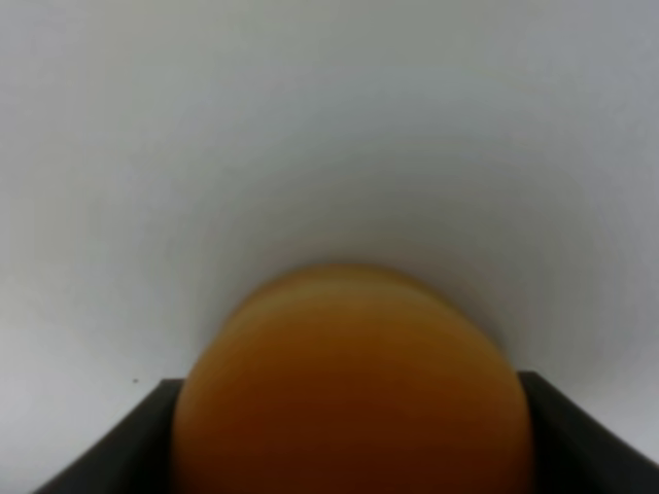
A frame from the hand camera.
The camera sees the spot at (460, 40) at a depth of 113 mm.
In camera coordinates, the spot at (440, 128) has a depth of 117 mm.
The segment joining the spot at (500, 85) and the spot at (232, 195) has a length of 55 mm.
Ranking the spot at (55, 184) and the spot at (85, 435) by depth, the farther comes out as the spot at (55, 184).
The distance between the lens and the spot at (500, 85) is 115 mm.
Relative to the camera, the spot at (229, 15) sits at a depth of 113 mm.
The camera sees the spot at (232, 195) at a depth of 123 mm.
